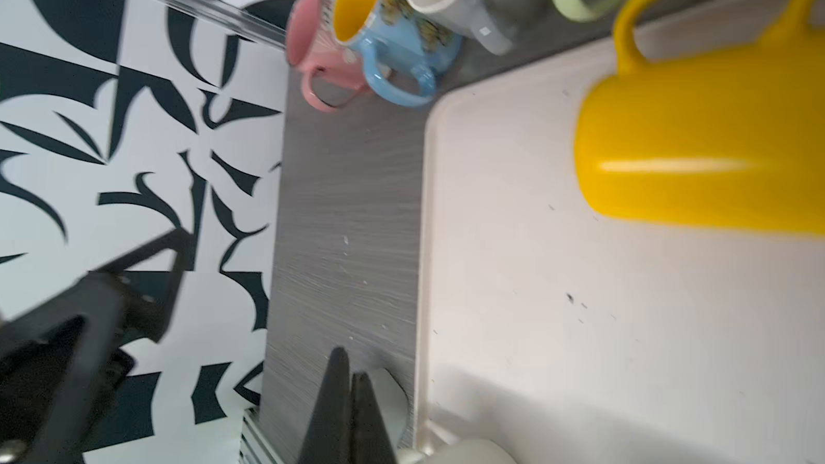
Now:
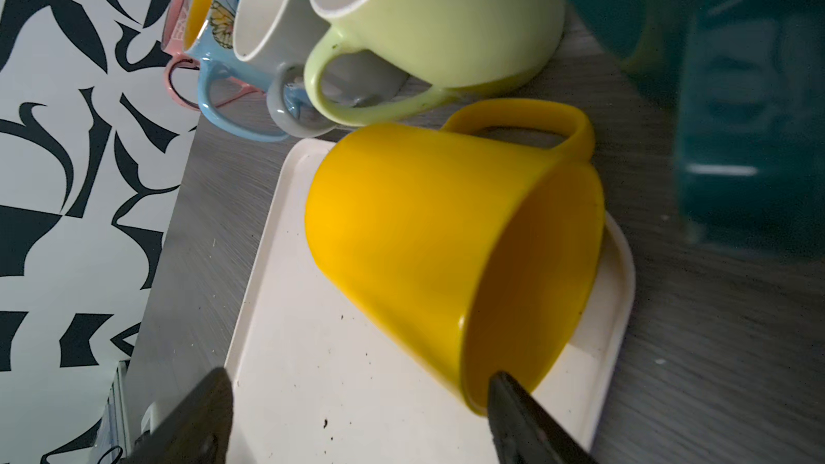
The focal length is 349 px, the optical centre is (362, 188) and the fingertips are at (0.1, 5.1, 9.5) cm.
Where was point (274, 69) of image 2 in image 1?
[470, 2]
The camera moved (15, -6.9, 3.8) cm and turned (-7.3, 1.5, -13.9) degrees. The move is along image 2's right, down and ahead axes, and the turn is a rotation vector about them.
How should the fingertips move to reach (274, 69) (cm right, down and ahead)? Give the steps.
Match in image 1: (470, 2)
Lens distortion: small
With the camera's turn undone = (470, 2) rotated by (7.3, -1.5, 13.9) degrees = (517, -23)
Parallax in x = 517 - 274 = 243 px
Pixels from centre = 517 - 362 = 155 px
Depth = (focal length * move right - pixels from centre * move ahead) / parallax = (349 * 15 - 155 * 3.8) / 243 = (5235 - 589) / 243 = 4646 / 243 = 19.1 cm
Right of the camera ≈ -4.8 cm
Down from the camera ≈ -6.1 cm
Offset = (right, down, depth) - fingertips = (-4.8, -6.1, 19.1) - (0.1, 5.1, 9.5) = (-4.9, -11.2, 9.6) cm
Between the fingers? no
